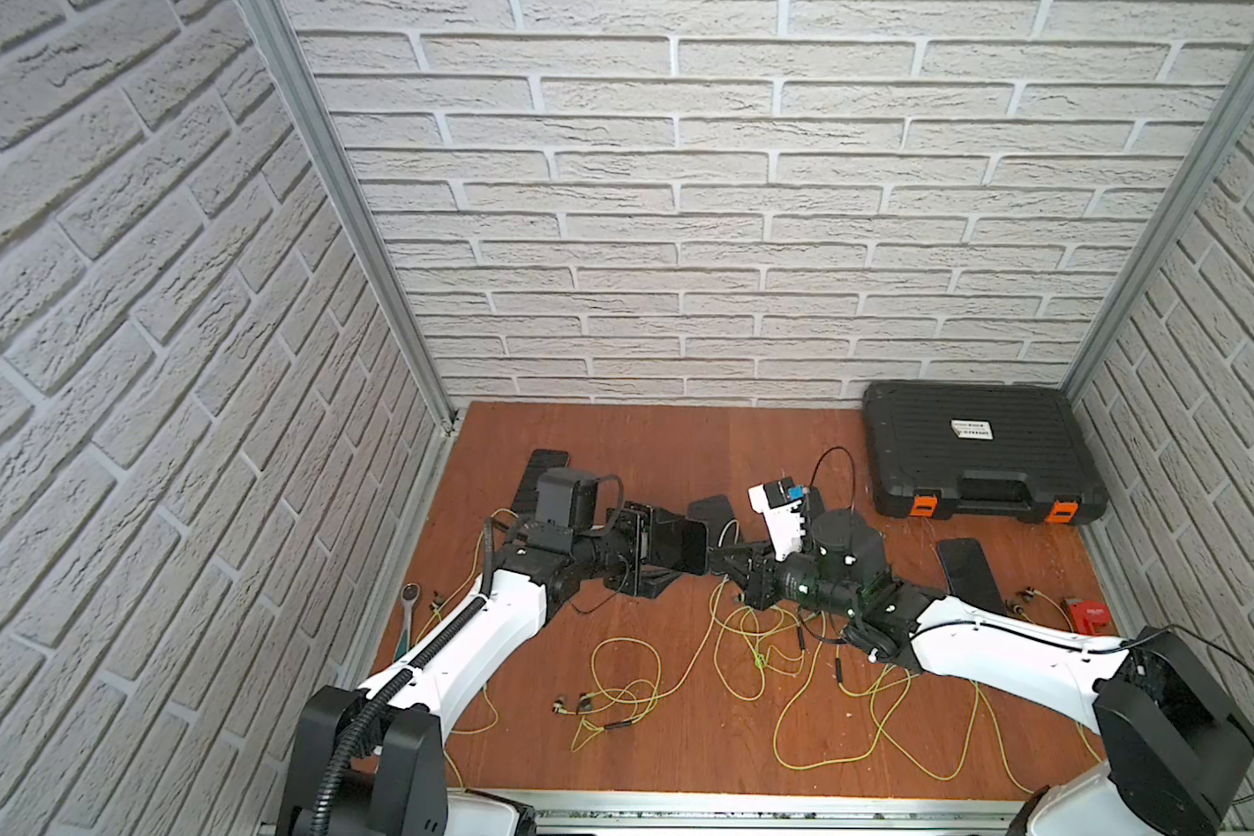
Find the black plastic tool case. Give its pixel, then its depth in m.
(939, 450), 1.101 m
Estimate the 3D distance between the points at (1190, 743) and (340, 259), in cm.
112.6
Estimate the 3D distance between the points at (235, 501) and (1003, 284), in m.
1.129
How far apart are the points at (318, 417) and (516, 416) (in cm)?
39.8
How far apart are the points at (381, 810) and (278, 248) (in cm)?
70.8
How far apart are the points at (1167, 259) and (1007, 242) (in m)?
0.236
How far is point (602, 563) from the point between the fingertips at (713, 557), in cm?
15.1
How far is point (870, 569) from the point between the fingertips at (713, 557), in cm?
22.9
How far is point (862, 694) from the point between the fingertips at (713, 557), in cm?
30.3
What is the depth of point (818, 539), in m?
0.651
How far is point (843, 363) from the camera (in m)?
1.185
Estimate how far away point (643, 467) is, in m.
1.164
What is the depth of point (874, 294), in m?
1.074
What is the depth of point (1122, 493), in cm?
106.3
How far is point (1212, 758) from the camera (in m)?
0.458
